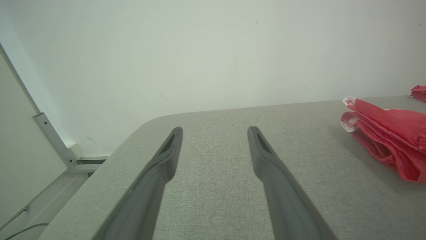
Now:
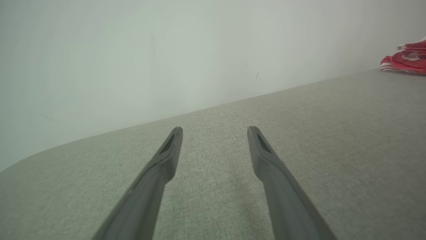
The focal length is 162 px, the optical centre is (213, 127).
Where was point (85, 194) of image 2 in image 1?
[208, 132]
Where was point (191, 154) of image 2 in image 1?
[257, 124]
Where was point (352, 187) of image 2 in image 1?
[330, 144]
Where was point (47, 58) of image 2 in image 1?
[172, 63]
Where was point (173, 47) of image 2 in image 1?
[247, 63]
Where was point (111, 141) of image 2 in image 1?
[211, 115]
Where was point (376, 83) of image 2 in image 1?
[393, 105]
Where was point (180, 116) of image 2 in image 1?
[248, 107]
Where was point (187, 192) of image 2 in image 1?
hidden
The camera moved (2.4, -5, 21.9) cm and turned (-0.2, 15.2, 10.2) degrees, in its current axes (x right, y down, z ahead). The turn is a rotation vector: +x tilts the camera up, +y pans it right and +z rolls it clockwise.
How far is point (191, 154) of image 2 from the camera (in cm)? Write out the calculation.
Same point in image 1: (257, 124)
Lens distortion: small
Without the rotation = (257, 124) rotated by (0.2, -15.2, -10.2) degrees = (212, 120)
Parallax in y = 120 - 154 = -34 px
Pixels from centre = 120 - 127 = -7 px
Depth = (focal length * move down - pixels from centre * move ahead) / parallax = (162 * (-5) - (-7) * 21.9) / (-34) = (-810 - (-153.3)) / (-34) = -656.7 / (-34) = 19.3 cm
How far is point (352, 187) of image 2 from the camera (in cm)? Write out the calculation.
Same point in image 1: (330, 144)
Lens distortion: too large to triangulate
Estimated depth ≈ 12.8 cm
